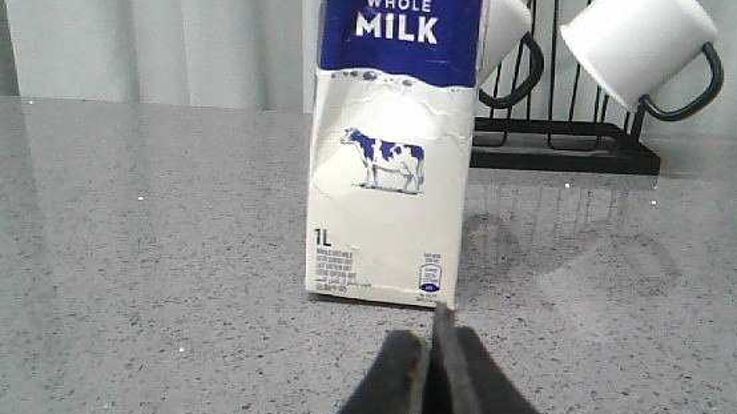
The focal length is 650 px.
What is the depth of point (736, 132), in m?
0.734
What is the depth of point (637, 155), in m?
0.587
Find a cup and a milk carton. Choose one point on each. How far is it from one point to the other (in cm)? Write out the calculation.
Cup: pixel (645, 27), depth: about 48.8 cm
Milk carton: pixel (391, 139), depth: about 28.9 cm
Offset in the image plane: about 20.8 cm
Depth offset = 48.8 - 28.9 = 19.9 cm
Straight-line distance = sqrt(offset in the image plane^2 + depth offset^2) = sqrt(20.8^2 + 19.9^2) = 28.8 cm
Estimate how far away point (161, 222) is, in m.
0.407
